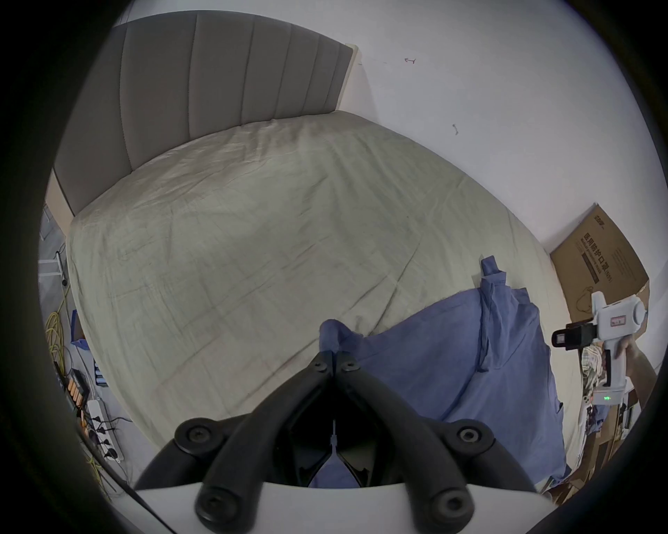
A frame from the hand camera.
- Does pixel [228, 352] appear deeper in the image than pixel [289, 386]?
- yes
- Give the depth of pixel [180, 352] relative to the camera. (Unit: millimetres)
- 125 millimeters
- How far would I have to move to get from pixel [180, 352] to pixel [289, 386] in a straight line in millimetres?
- 128 millimeters
- pixel [447, 320] further from lens than pixel [203, 274]
- yes
- Can you measure pixel [303, 267] to pixel [222, 414] in millimetres?
- 163 millimeters
